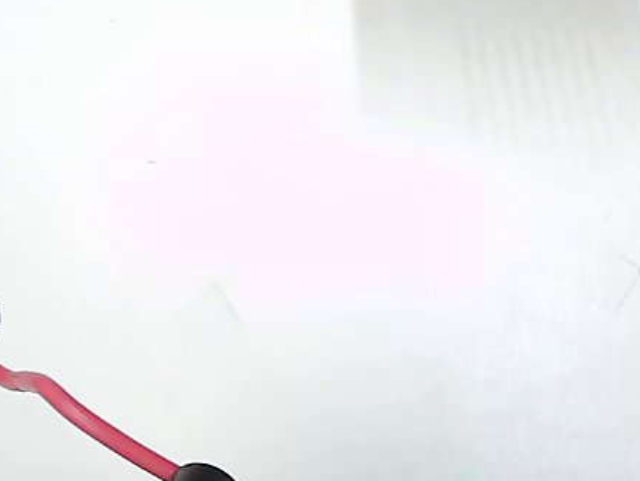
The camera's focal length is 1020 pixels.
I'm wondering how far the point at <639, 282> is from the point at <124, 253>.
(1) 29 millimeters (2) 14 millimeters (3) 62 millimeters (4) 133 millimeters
4
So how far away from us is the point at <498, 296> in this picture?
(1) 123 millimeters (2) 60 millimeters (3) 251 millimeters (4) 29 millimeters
3
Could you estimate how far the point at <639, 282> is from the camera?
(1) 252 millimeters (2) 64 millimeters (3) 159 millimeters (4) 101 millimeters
1
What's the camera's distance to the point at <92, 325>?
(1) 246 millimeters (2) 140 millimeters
1
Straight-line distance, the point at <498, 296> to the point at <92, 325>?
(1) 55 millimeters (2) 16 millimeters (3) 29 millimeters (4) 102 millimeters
4
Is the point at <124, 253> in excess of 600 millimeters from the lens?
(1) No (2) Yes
1
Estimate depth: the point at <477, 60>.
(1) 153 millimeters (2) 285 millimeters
2
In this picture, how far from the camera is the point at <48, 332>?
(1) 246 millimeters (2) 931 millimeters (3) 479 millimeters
1
